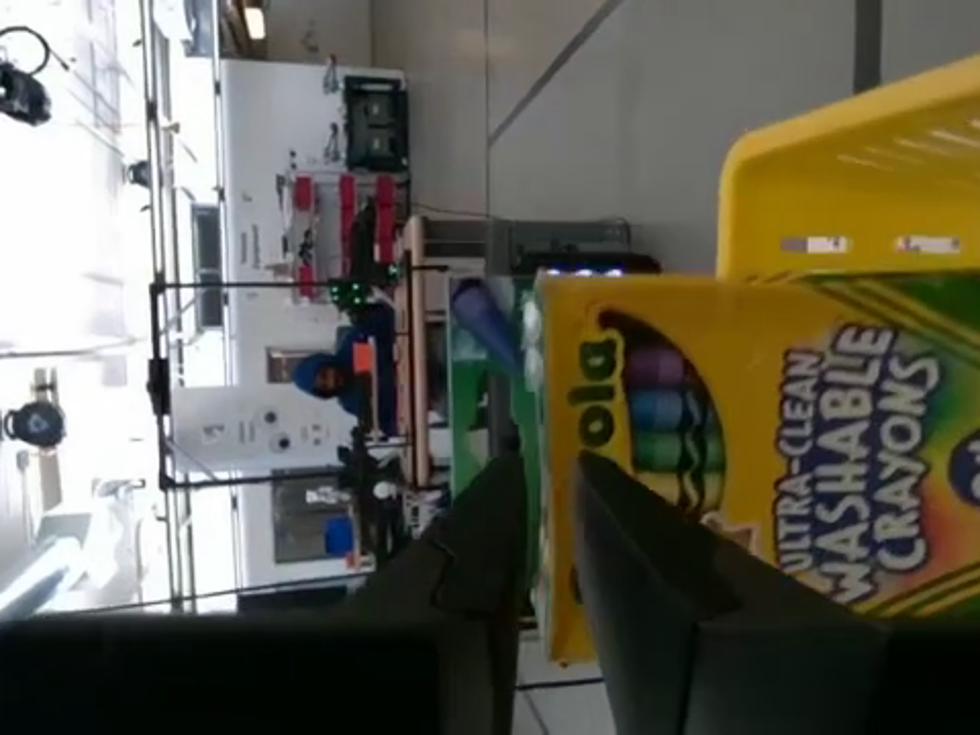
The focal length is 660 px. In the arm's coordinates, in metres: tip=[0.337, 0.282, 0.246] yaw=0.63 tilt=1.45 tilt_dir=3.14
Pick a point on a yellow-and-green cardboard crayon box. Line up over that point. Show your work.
Yellow-and-green cardboard crayon box: pixel (813, 450)
Going straight down, the gripper lands at: (915, 492)
Gap right in the picture ~ -0.004 m
Gap up in the picture ~ 0.008 m
Picture right, in the arm's axes = (cos(yaw), sin(yaw)) = (cos(0.63), sin(0.63)) = (0.808, 0.589)
Picture up, in the arm's axes = (-sin(yaw), cos(yaw)) = (-0.589, 0.808)
Move = gap right * picture right + gap up * picture up = -0.004 * (0.808, 0.589) + 0.008 * (-0.589, 0.808) = (-0.008, 0.004) m
Goal = tip + move = (0.337, 0.282) + (-0.008, 0.004) = (0.329, 0.286) m
Length of the move = sqrt((-0.008)**2 + 0.004**2) = 0.009 m
Already lined up (within 0.02 m)? 0.009 < 0.02, so yes
